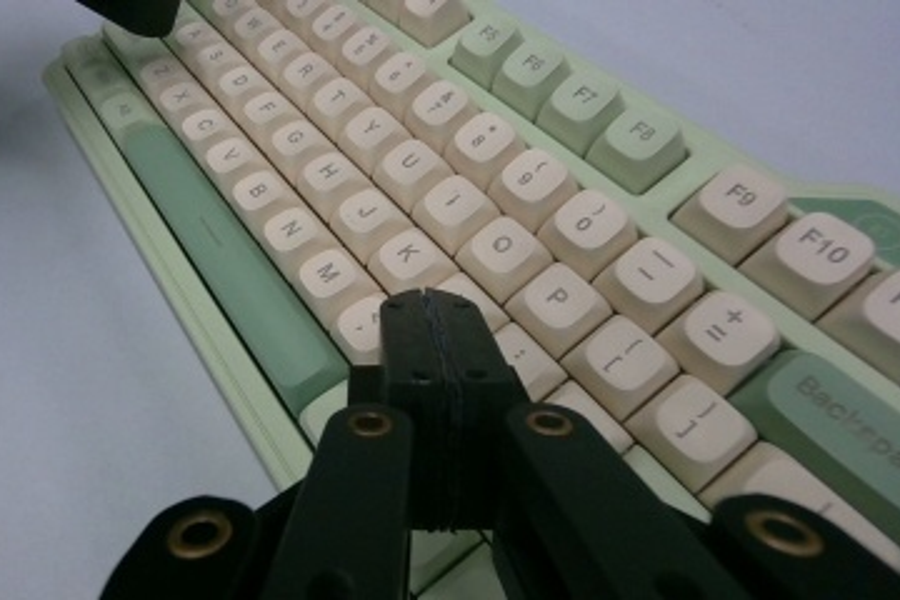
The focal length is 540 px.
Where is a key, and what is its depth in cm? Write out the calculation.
Position in the image: (416, 263)
Edges: (385, 287), (434, 245)
Size in pixels = √((434 - 385)² + (287 - 245)²) = 65 px
Actual size ≈ 1.7 cm
Depth = focal length × actual size / size in pixels = 540 × 1.7 / 65 = 14.1 cm
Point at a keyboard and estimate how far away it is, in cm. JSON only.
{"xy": [601, 151], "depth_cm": 14.1}
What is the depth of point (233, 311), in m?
0.14
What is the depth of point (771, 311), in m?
0.12
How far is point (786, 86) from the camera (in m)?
0.18
